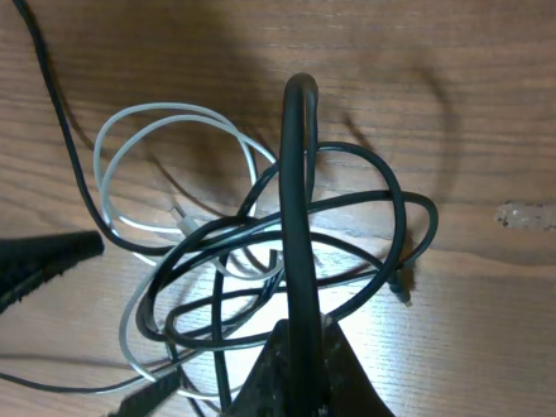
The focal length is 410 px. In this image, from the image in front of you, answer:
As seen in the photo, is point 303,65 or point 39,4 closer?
point 303,65

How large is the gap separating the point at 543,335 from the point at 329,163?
0.17m

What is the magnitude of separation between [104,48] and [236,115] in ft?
0.30

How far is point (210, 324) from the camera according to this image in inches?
11.65

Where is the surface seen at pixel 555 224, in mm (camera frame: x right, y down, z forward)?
(157, 9, 223)

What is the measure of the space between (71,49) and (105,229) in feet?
0.38

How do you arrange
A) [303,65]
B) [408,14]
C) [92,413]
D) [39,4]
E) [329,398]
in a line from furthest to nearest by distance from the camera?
[92,413]
[39,4]
[303,65]
[408,14]
[329,398]

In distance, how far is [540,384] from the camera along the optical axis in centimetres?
25.4

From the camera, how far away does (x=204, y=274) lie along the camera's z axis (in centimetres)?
28.6

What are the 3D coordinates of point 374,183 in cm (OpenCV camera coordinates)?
(5.8, -1.5, 24.1)

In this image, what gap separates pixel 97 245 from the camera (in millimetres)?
206

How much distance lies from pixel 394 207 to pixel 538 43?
0.11 meters

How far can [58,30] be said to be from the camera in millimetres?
258

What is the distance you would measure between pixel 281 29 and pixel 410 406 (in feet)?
0.85

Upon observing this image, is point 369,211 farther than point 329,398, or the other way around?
point 369,211

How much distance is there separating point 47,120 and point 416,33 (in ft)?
0.78

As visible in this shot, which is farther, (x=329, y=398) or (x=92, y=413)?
(x=92, y=413)

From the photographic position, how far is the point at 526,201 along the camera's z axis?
22.3 centimetres

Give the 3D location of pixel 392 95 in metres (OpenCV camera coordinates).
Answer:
(0.063, -0.062, 0.223)

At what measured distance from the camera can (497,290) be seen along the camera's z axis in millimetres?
242

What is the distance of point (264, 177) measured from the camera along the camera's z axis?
0.24 metres

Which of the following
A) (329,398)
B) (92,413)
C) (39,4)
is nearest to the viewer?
(329,398)

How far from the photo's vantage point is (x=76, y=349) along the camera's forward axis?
1.110ft
